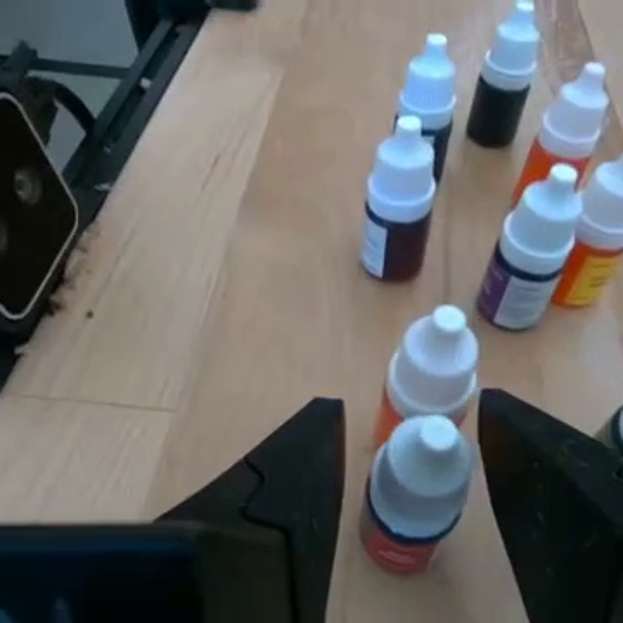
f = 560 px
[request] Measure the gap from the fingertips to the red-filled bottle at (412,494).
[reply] Close to 0.7 in.
